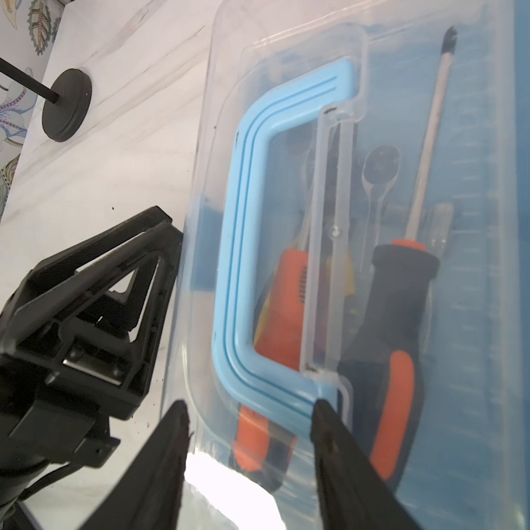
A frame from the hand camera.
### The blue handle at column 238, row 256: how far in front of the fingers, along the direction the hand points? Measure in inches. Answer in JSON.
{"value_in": 2}

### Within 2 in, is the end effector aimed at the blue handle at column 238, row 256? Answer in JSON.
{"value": true}

